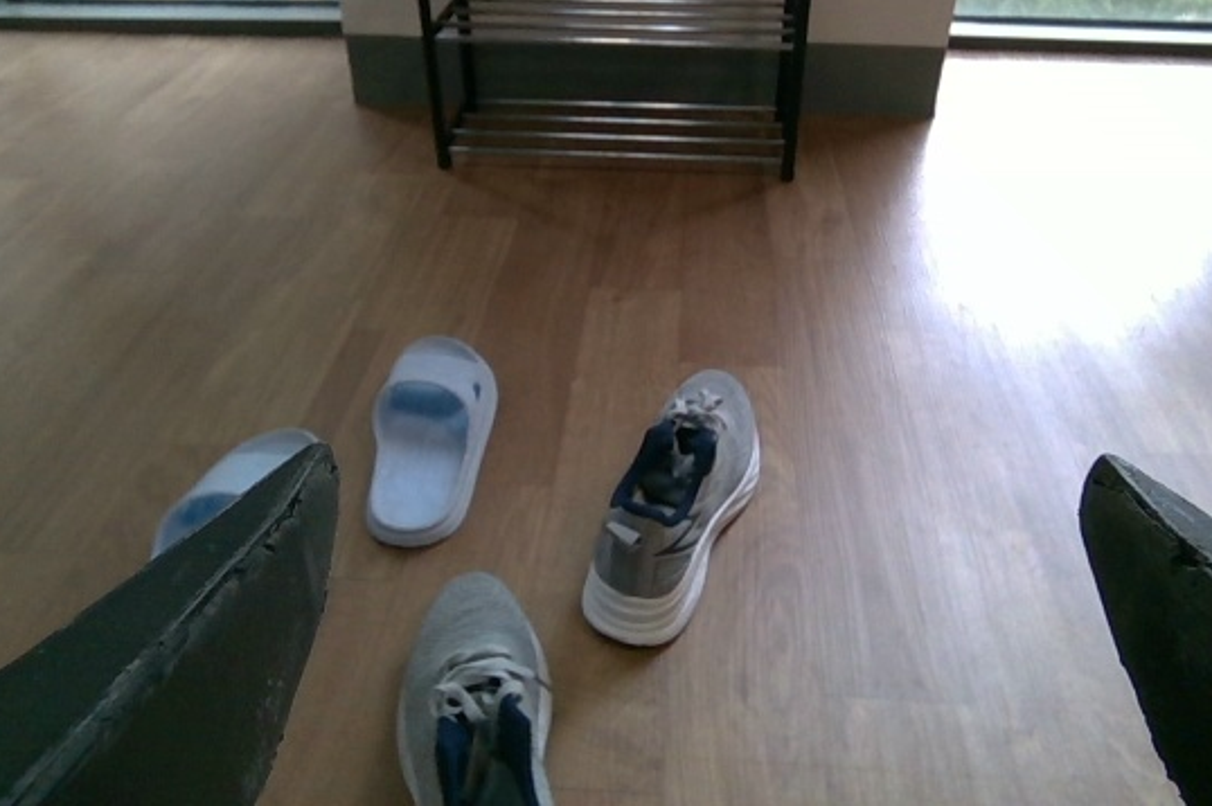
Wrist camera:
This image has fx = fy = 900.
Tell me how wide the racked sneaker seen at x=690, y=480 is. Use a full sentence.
The physical width of the racked sneaker seen at x=690, y=480 comes out to 8.4 centimeters.
